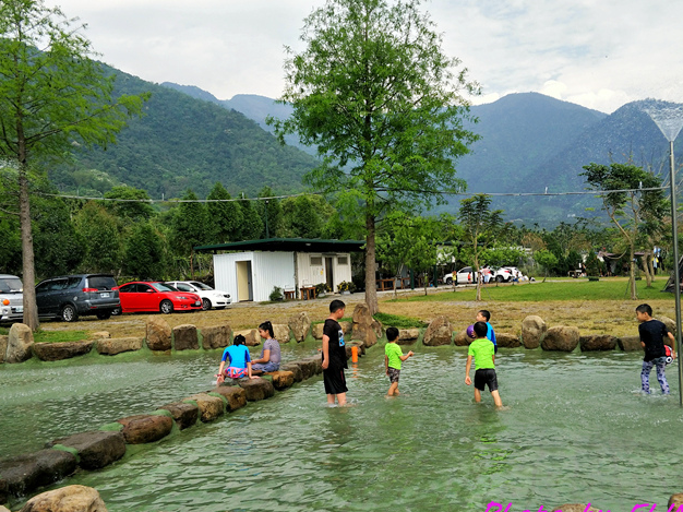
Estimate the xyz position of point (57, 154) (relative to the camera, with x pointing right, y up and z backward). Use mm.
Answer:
(-9279, 3308, -19411)

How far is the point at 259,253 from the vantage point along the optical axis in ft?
109

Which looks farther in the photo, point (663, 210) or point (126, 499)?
point (663, 210)

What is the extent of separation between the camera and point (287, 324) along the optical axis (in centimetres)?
1534

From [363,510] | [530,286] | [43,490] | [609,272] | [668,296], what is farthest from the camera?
[609,272]

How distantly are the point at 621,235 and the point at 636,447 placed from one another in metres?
28.7

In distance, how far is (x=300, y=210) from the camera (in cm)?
5232

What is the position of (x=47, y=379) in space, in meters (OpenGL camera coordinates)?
(-5.69, -2.39, -11.43)

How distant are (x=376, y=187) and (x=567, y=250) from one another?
168 feet

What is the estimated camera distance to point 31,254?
17790 mm

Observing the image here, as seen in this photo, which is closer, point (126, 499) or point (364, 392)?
point (126, 499)

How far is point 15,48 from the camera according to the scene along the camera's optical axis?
1677 cm

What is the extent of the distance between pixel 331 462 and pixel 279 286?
1132 inches

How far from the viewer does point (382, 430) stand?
6674mm

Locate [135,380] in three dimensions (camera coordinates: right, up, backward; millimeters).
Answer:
(-3779, -2288, -10842)

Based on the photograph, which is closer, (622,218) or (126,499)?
(126,499)

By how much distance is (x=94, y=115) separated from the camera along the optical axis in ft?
60.0

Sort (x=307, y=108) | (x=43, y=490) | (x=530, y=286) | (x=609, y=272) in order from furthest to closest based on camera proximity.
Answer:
(x=609, y=272) → (x=530, y=286) → (x=307, y=108) → (x=43, y=490)

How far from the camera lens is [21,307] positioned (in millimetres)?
19658

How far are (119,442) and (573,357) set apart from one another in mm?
8735

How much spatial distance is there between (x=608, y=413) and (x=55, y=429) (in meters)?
6.81

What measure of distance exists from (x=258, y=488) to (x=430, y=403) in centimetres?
358

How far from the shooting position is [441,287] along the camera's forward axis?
4527 cm
